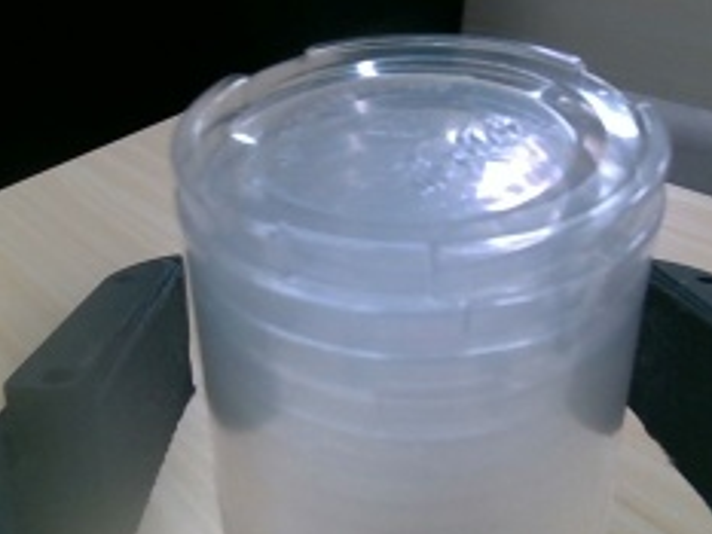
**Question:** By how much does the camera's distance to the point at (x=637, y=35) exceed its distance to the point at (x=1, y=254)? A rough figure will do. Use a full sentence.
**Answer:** Subtracting the depth of the point at (x=1, y=254) from that of the point at (x=637, y=35) gives 103 centimeters.

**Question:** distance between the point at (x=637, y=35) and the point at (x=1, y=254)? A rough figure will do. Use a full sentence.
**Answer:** Between the point at (x=637, y=35) and the point at (x=1, y=254), the distance is 140 centimeters.

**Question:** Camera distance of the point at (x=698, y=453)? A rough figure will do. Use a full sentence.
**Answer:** Along the camera's viewing axis, the point at (x=698, y=453) is 8 centimeters out.

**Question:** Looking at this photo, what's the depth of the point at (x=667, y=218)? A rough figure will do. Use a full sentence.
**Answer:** The point at (x=667, y=218) appears at a camera distance of 38 centimeters.

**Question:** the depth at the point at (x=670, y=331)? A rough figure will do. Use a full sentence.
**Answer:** The z-distance from the camera to the point at (x=670, y=331) is 9 centimeters.

